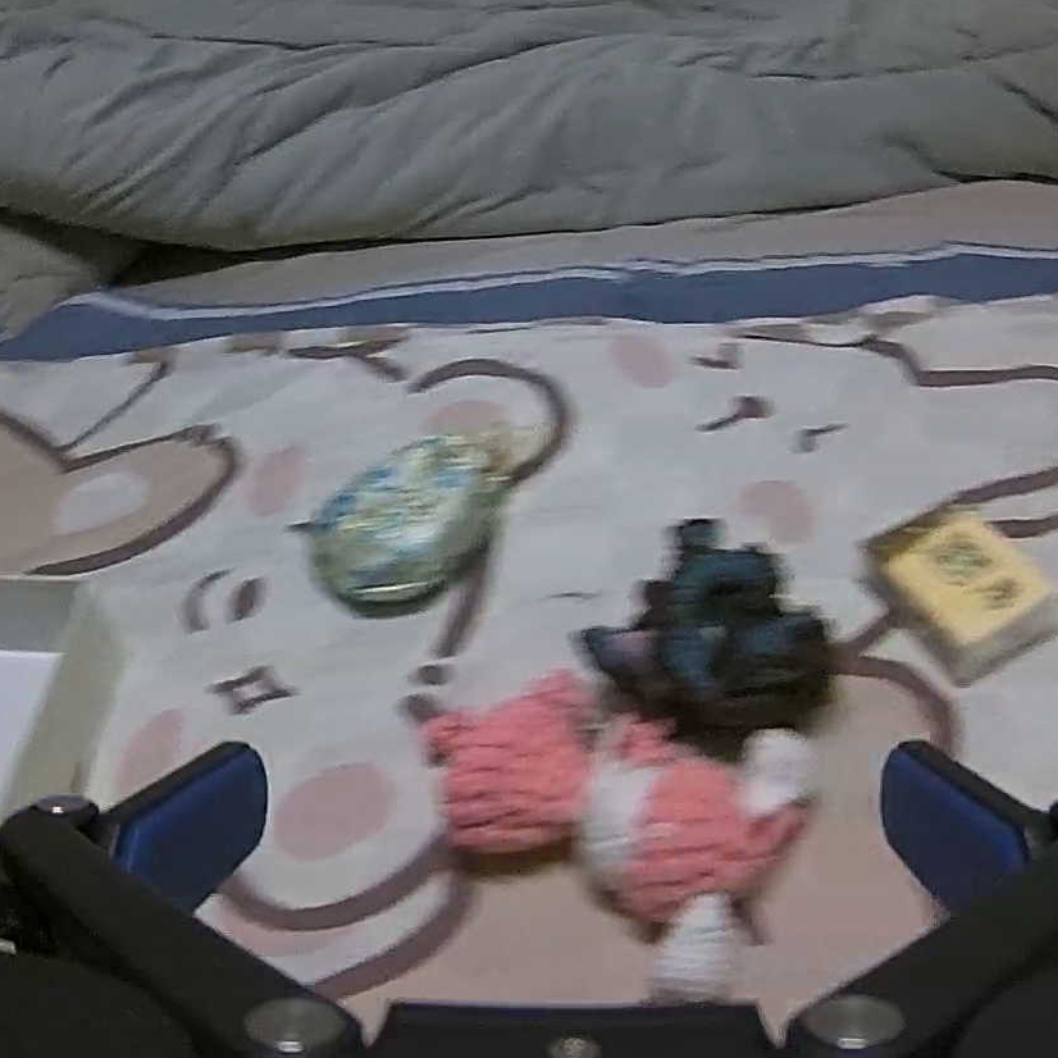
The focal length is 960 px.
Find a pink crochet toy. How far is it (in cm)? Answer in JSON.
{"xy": [671, 830], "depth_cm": 27.1}
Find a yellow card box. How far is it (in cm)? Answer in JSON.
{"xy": [948, 570], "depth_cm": 35.9}
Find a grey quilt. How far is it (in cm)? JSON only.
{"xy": [806, 21], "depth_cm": 67.2}
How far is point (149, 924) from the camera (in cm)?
6.5
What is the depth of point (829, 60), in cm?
65.3
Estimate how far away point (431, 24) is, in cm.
74.4
